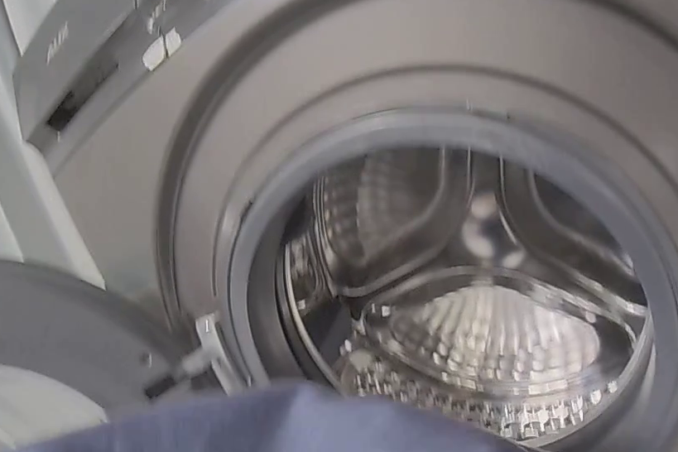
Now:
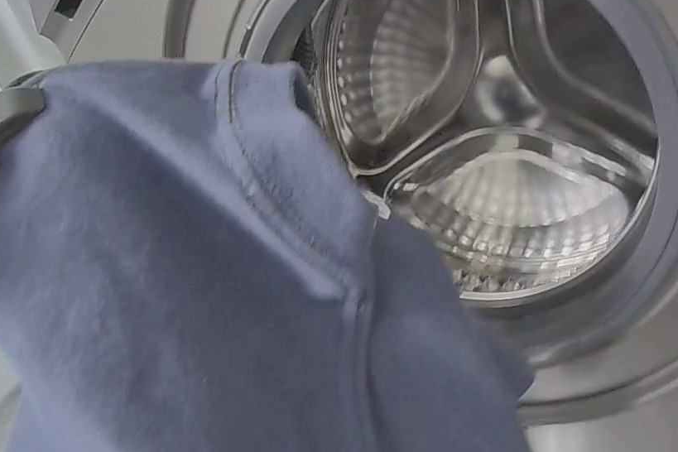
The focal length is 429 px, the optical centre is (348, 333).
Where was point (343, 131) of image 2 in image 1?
[327, 252]
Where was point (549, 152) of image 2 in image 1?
[529, 292]
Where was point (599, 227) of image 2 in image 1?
[573, 363]
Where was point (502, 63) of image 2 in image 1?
[488, 202]
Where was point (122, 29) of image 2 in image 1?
[115, 170]
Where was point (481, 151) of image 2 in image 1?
[461, 285]
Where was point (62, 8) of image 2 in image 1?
[52, 122]
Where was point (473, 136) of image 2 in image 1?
[455, 272]
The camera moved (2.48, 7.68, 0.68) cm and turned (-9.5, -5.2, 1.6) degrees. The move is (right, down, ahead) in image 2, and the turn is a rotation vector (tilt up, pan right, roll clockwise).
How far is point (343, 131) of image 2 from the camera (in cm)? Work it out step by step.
Same point in image 1: (327, 252)
Lens distortion: too large to triangulate
Estimated depth ≈ 59.9 cm
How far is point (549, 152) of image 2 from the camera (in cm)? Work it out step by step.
Same point in image 1: (529, 292)
Lens distortion: too large to triangulate
Estimated depth ≈ 47.1 cm
